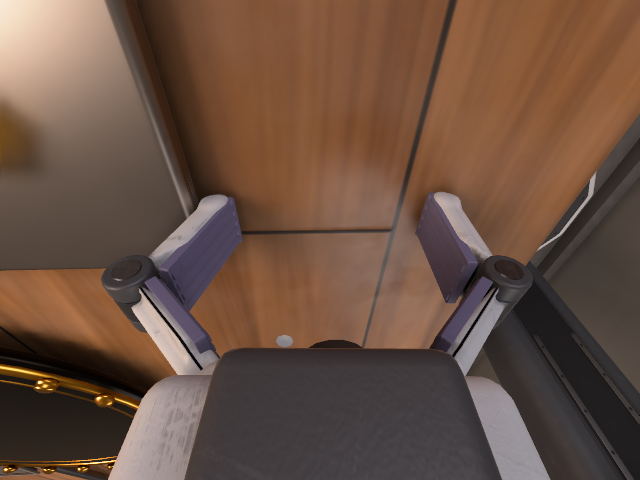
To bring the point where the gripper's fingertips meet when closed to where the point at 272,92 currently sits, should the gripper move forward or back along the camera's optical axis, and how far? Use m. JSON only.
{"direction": "back", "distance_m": 0.038}

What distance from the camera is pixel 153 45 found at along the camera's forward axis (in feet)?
0.29

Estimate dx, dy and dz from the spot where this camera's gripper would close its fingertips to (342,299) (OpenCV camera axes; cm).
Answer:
(1.3, 5.1, 4.5)

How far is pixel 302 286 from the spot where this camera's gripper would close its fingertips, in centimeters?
5.5

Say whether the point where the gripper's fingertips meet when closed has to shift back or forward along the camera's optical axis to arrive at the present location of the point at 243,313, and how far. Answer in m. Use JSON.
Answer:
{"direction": "forward", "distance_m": 0.050}

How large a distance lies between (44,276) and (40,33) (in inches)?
5.16

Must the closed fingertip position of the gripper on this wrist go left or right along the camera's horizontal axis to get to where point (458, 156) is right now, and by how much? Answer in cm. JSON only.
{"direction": "right", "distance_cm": 5.6}

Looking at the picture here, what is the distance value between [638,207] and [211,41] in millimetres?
1486

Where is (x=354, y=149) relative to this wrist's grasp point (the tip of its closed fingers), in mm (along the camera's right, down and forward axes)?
(13, -23, -22)

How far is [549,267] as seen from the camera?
1.32m

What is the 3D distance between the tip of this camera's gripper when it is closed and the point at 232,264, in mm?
58

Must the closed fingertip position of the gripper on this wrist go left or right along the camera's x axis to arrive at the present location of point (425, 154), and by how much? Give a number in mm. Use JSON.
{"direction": "right", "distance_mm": 42}

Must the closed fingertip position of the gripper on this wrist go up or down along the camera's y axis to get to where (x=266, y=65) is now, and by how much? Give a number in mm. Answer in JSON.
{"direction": "up", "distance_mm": 43}

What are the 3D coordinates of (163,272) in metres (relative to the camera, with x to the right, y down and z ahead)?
(-0.051, 0.011, 0.092)

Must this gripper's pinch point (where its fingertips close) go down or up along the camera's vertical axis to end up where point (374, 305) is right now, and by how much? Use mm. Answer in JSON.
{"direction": "down", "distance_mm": 56}

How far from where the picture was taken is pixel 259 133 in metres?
0.11

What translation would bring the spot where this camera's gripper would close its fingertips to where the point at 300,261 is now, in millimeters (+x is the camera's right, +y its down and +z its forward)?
(-12, 25, 20)

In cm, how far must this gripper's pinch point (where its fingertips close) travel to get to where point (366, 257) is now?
3.9

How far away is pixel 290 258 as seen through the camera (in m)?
0.15

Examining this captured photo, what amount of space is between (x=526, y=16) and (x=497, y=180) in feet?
0.20
